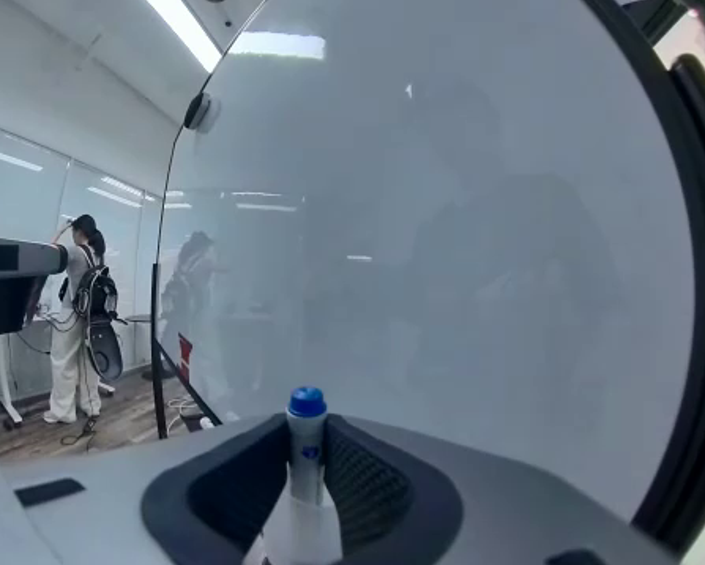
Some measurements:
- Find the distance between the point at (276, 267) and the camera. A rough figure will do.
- 23 cm.
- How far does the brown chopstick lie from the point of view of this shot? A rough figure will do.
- I can't answer that: there isn't a brown chopstick in the photo.
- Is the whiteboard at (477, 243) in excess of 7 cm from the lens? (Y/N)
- Y.
